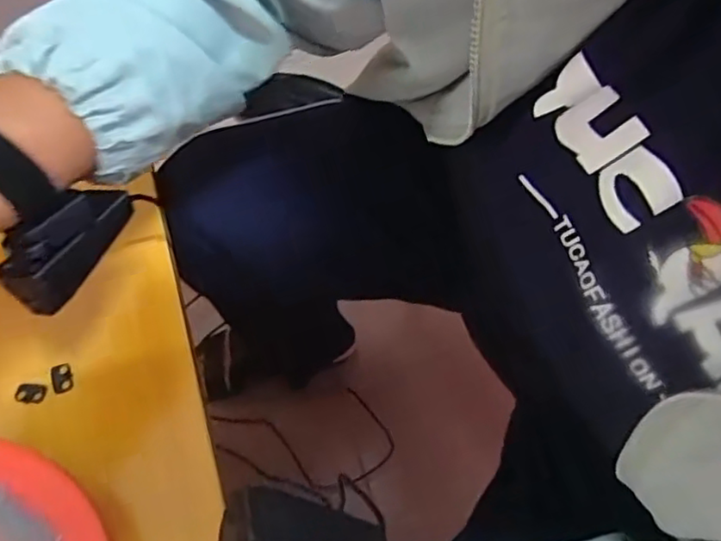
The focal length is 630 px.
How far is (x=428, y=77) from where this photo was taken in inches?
12.45

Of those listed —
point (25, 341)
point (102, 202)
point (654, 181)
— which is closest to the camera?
point (654, 181)

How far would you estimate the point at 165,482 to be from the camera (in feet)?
1.21

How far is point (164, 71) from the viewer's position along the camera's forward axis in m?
0.29

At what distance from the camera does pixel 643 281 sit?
0.24 metres

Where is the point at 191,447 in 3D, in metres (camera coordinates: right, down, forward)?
(-0.103, 0.108, 0.379)

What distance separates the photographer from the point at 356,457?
2.609 feet

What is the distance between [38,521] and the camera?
1.107ft

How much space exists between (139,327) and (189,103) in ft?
0.53

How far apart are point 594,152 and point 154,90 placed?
7.70 inches

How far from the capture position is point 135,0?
295 mm

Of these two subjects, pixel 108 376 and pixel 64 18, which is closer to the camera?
pixel 64 18

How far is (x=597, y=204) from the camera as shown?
0.803 ft

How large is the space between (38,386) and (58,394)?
1.3cm

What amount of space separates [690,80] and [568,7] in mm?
47

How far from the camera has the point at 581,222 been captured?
251 millimetres

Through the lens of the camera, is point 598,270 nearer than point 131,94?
Yes

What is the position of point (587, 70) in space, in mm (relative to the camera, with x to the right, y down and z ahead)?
(78, -69, 218)

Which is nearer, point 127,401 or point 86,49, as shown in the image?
point 86,49

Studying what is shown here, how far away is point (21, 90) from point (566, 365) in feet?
1.10

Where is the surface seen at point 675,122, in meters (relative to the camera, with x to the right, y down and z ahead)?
(0.108, -0.051, 0.219)

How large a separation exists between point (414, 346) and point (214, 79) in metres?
0.57

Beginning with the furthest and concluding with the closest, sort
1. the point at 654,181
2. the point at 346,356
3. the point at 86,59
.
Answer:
the point at 346,356 > the point at 86,59 > the point at 654,181
